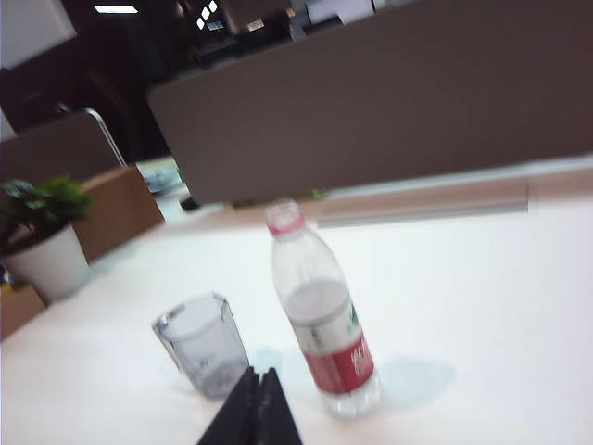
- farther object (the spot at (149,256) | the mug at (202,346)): the spot at (149,256)
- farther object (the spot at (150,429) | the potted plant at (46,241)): the potted plant at (46,241)
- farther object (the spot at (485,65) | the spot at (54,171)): the spot at (54,171)
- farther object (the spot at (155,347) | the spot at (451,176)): the spot at (451,176)
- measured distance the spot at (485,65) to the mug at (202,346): 613 mm
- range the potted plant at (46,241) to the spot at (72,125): 519 mm
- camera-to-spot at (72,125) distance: 1272 mm
